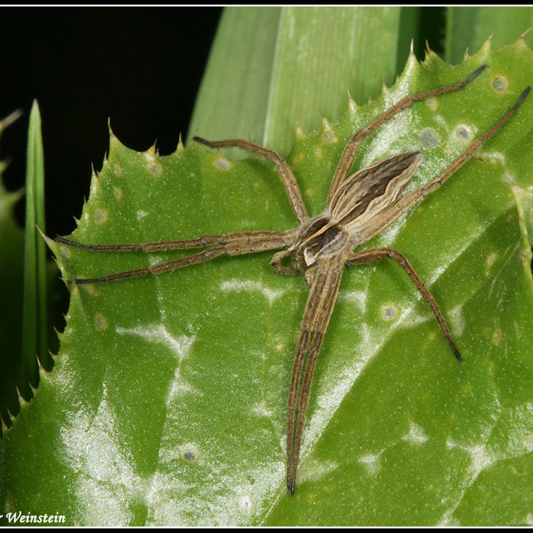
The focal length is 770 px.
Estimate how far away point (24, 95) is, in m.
0.08
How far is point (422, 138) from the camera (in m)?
0.06
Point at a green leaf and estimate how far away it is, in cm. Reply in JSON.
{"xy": [382, 355], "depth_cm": 5.6}
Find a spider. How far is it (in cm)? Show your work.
Location: (325, 243)
Opposite edges: (74, 281), (528, 87)
Size in pixels = sqrt((528 - 74)^2 + (281 - 87)^2) = 494 px
Actual size ≈ 4.1 cm
Distance from the camera = focal length * actual size / size in pixels = 770 * 4.1 / 494 = 6.4 cm
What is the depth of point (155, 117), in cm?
8.2
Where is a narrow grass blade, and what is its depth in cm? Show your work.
Location: (35, 254)
Opposite edges: (35, 100), (35, 385)
Size in pixels = 385 - 100 = 285 px
Actual size ≈ 2.2 cm
Distance from the camera = focal length * actual size / size in pixels = 770 * 2.2 / 285 = 5.9 cm
